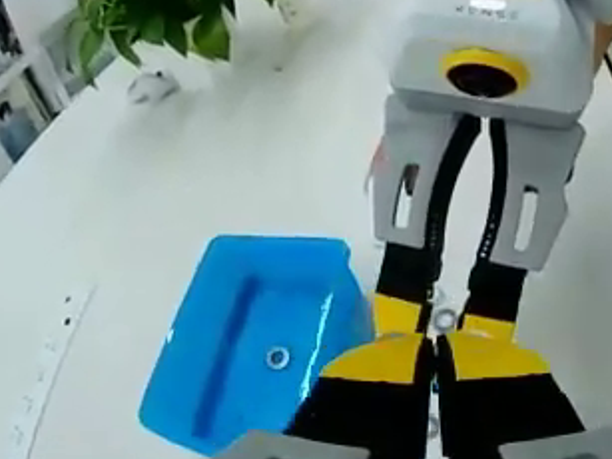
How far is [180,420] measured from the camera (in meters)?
0.281

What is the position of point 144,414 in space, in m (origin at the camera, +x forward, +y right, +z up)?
(0.256, -0.118, -0.128)

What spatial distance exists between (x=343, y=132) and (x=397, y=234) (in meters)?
0.317

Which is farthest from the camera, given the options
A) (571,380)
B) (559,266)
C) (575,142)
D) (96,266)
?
(96,266)

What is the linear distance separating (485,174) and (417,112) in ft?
0.709

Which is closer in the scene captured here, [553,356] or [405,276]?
[405,276]

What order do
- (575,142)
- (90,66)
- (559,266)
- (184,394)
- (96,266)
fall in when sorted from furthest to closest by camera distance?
(90,66), (96,266), (184,394), (559,266), (575,142)

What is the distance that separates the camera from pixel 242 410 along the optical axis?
0.949 feet

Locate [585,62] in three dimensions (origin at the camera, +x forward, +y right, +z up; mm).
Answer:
(101, 85, 50)

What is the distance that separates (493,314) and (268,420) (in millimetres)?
193

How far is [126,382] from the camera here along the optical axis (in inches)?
13.47

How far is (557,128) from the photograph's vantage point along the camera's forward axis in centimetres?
14.0

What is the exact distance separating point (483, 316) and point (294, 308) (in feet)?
0.652

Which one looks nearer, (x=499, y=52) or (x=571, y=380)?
(x=499, y=52)

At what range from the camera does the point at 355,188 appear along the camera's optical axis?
398mm

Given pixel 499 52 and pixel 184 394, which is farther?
pixel 184 394

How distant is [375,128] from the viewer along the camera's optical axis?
449 mm

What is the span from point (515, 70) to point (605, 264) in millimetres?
223

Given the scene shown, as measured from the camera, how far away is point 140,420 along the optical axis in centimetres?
25.1

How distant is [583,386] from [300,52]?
0.626 metres

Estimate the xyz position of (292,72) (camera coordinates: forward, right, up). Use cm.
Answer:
(61.3, -2.8, 23.5)

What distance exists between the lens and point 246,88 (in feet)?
2.068

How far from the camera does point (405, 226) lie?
0.167 metres
